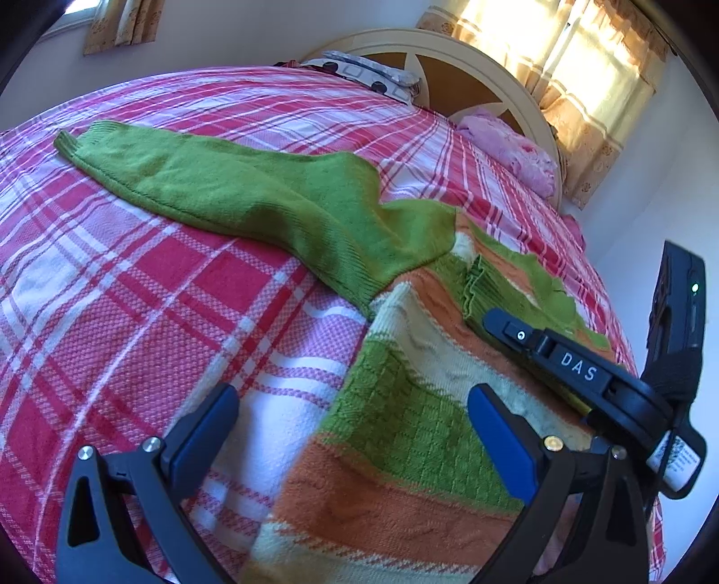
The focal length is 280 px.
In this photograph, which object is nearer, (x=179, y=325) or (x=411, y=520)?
(x=411, y=520)

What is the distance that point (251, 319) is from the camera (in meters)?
0.113

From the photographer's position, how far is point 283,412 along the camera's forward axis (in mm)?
93

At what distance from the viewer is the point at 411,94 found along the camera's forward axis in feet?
3.301

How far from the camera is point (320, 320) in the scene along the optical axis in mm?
133

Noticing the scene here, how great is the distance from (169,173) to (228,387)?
0.153m

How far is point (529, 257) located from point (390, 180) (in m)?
0.179

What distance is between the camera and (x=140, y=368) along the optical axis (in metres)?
0.079

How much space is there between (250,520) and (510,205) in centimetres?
58.3

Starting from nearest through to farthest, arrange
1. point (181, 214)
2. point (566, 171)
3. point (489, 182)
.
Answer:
point (181, 214) < point (489, 182) < point (566, 171)

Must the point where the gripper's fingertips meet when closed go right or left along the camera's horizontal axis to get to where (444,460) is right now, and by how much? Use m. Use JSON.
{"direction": "right", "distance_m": 0.037}

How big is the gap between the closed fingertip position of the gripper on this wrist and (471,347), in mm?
67

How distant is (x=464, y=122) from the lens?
36.71 inches

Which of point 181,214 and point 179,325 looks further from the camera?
point 181,214

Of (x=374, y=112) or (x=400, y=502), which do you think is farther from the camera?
(x=374, y=112)

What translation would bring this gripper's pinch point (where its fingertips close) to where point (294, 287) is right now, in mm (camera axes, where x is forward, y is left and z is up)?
(5, 29, 44)

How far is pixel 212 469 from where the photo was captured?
0.074 meters

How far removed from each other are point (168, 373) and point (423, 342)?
10.8 cm

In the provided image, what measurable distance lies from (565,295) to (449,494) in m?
0.275

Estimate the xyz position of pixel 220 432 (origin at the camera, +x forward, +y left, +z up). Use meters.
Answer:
(0.078, 0.044, -0.042)

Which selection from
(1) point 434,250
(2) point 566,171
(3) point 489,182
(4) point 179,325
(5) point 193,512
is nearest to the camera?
(5) point 193,512

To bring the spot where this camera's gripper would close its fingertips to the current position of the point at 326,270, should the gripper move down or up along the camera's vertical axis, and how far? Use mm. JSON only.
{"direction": "up", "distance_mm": 53}

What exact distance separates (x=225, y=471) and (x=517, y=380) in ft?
0.505

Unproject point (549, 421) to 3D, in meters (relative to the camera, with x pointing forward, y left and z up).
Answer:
(0.124, -0.120, -0.070)

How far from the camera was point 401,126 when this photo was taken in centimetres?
49.8

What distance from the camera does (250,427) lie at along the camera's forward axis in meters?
0.089

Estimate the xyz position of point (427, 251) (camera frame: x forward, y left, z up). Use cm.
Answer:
(16.5, -4.7, 3.4)
